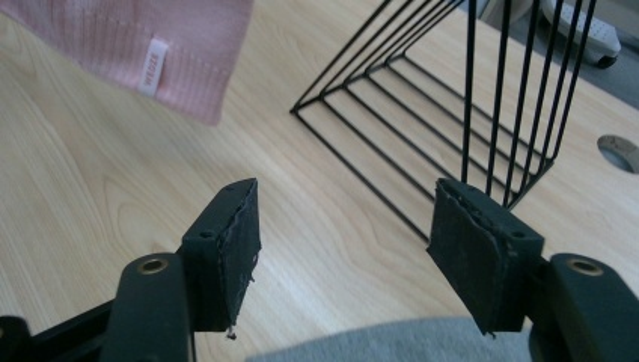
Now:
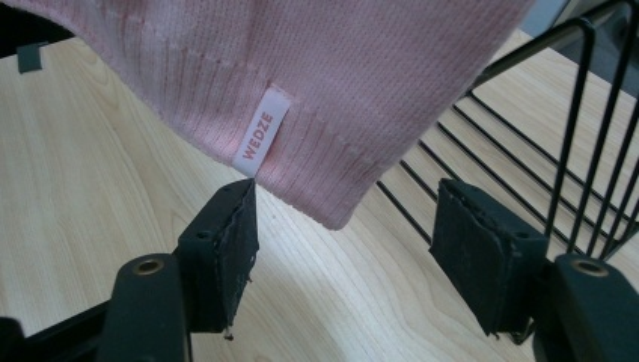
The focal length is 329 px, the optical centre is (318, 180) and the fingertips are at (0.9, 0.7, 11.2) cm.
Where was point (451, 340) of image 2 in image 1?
[395, 273]
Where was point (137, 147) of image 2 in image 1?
[61, 114]
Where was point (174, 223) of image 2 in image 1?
[105, 187]
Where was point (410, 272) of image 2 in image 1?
[354, 216]
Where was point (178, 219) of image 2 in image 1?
[111, 183]
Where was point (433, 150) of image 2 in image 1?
[372, 107]
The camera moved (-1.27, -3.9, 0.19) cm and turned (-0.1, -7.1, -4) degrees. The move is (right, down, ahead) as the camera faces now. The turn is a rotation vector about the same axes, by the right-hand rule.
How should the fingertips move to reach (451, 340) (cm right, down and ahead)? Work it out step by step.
In image 1: (395, 273)
Lens distortion: small
Corrected for the turn = (395, 273) rotated by (0.1, 7.1, 4) degrees = (432, 283)
Shift in y = 283 - 340 = -57 px
Pixels from centre = 283 - 180 = 103 px
Depth = (focal length * move down - pixels from centre * move ahead) / shift = (329 * (-3.9) - 103 * 0.19) / (-57) = (-1283.1 - 19.57) / (-57) = -1302.67 / (-57) = 22.9 cm
Right of the camera = (x - centre x) * depth / focal length = (451 - 318) * 22.9 / 329 = 9.3 cm
Down from the camera = (y - centre y) * depth / focal length = (340 - 180) * 22.9 / 329 = 11.1 cm
From the fingertips = (right, down, depth) - fingertips = (9.3, 11.1, 22.9) - (0.9, 0.7, 11.2) = (8.4, 10.4, 11.7) cm
Would the fingertips close on that exact spot? no
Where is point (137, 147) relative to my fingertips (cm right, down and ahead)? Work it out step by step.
In image 1: (61, 114)
Lens distortion: small
Corrected for the turn = (61, 114) rotated by (0.1, 7.1, 4) degrees = (126, 104)
Shift in y = 104 - 147 = -43 px
Pixels from centre = 104 - 180 = -76 px
Depth = (focal length * move down - pixels from centre * move ahead) / shift = (329 * (-3.9) - (-76) * 0.19) / (-43) = (-1283.1 - (-14.44)) / (-43) = -1268.66 / (-43) = 29.5 cm
Right of the camera ≈ -16.4 cm
Down from the camera ≈ -3.1 cm
From the fingertips = (right, down, depth) - fingertips = (-16.4, -3.1, 29.5) - (0.9, 0.7, 11.2) = (-17.3, -3.8, 18.3) cm
Would the fingertips close on that exact spot? no
